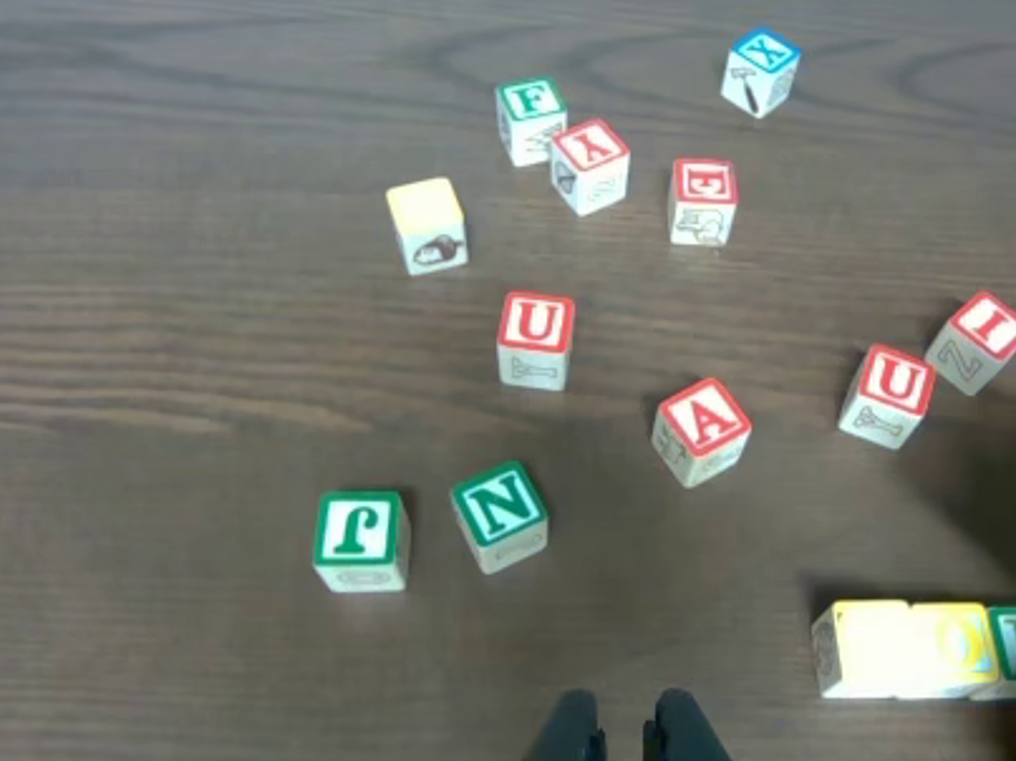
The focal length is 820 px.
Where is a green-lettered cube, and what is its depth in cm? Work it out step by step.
Pixel: (502, 517)
Edge pixels: (484, 475), (522, 558)
Span in pixels = sqrt((522 - 484)**2 + (558 - 475)**2) = 91 px
Physical span ~ 3.6 cm
Depth = focal length * physical span / span in pixels = 820 * 3.6 / 91 = 32.4 cm
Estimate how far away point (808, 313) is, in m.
0.41
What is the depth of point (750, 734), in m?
0.31
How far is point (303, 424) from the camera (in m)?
0.36
